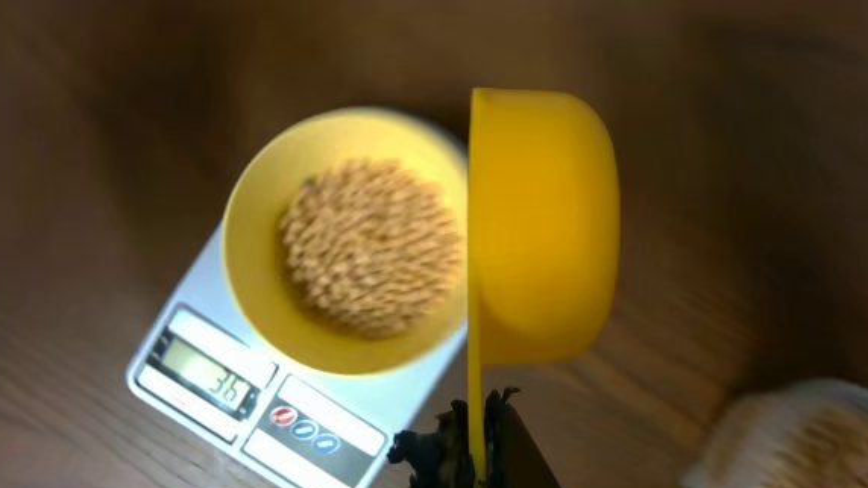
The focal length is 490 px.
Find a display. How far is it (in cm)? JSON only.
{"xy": [184, 358], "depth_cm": 27.8}
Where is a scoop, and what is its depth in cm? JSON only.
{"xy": [545, 194], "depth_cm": 9.6}
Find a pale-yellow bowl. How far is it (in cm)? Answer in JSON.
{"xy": [349, 134], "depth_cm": 23.4}
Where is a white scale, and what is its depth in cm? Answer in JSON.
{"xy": [305, 423], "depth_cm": 27.9}
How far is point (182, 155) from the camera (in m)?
0.299
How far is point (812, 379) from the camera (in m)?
0.317
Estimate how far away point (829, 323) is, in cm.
31.9
